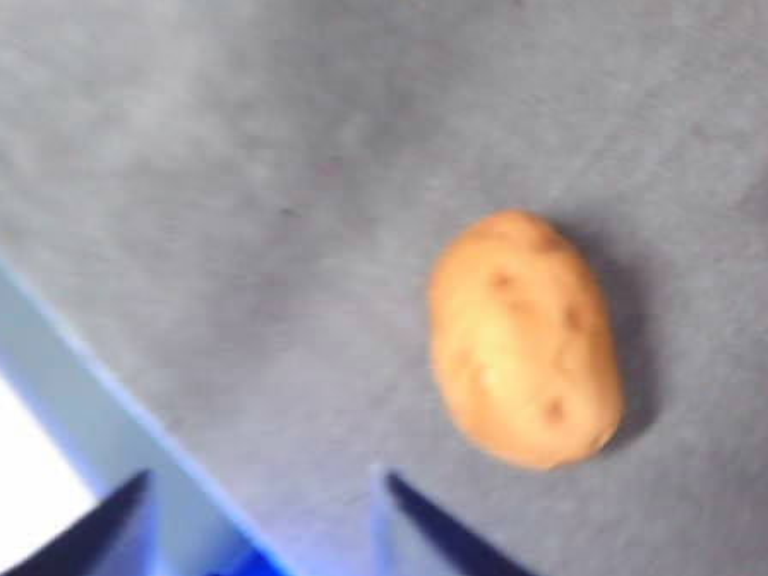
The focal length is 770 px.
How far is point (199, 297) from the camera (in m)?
0.389
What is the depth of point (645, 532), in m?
0.283
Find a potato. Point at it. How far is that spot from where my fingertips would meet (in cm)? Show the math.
Where the fingertips would meet: at (274, 487), depth ≈ 13.4 cm
Potato: at (527, 342), depth ≈ 26.3 cm
Ahead = object depth − fingertip depth = 26.3 − 13.4 = 12.9 cm
Right of the fingertips ≈ 8.6 cm
Down from the fingertips ≈ -2.5 cm
Distance = √(ahead² + right² + down²) = √(12.9² + 8.6² + (-2.5)²) = 15.7 cm
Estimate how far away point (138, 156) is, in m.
0.425
